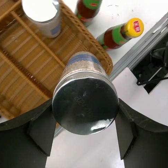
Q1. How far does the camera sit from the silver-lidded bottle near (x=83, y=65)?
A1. roughly 14.2 centimeters

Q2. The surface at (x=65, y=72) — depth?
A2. roughly 14.2 centimeters

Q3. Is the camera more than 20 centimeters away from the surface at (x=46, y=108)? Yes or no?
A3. no

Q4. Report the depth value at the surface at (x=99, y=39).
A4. roughly 36.6 centimeters

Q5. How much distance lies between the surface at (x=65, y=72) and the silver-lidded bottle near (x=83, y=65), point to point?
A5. roughly 2.1 centimeters

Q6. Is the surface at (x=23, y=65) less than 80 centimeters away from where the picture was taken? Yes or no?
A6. yes

